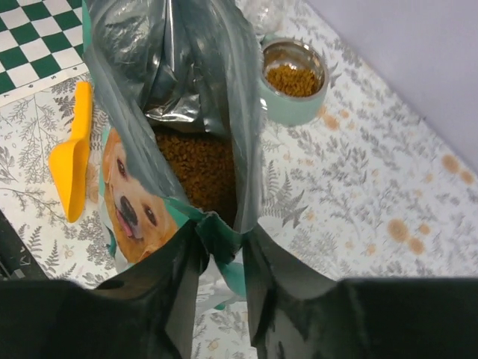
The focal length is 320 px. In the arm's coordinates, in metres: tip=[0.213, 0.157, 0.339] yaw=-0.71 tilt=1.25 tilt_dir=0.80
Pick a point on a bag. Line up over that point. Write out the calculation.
Bag: pixel (172, 57)
Where the gripper would land: (177, 281)
Gap right in the image ~ -0.027 m
Gap up in the image ~ 0.099 m
Image right, in the arm's axes = (cos(yaw), sin(yaw)) = (cos(-0.71), sin(-0.71)) = (0.758, -0.652)
Image up, in the arm's axes = (-sin(yaw), cos(yaw)) = (0.652, 0.758)
Move = gap right * image right + gap up * image up = -0.027 * (0.758, -0.652) + 0.099 * (0.652, 0.758) = (0.044, 0.093) m
New position = tip + move = (0.213, 0.157) + (0.044, 0.093) = (0.257, 0.250) m
Distance to move = sqrt(0.044**2 + 0.093**2) = 0.103 m
Lined up before moving (within 0.02 m)? 0.103 >= 0.02, so no
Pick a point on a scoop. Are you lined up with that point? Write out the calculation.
Scoop: pixel (69, 156)
Where the gripper would land: (177, 281)
Gap right in the image ~ -0.154 m
Gap up in the image ~ 0.150 m
Image right, in the arm's axes = (cos(yaw), sin(yaw)) = (cos(-0.71), sin(-0.71)) = (0.758, -0.652)
Image up, in the arm's axes = (-sin(yaw), cos(yaw)) = (0.652, 0.758)
Move = gap right * image right + gap up * image up = -0.154 * (0.758, -0.652) + 0.150 * (0.652, 0.758) = (-0.019, 0.214) m
New position = tip + move = (0.213, 0.157) + (-0.019, 0.214) = (0.194, 0.371) m
Distance to move = sqrt((-0.019)**2 + 0.214**2) = 0.215 m
Lined up (within 0.02 m)? 0.215 >= 0.02, so no
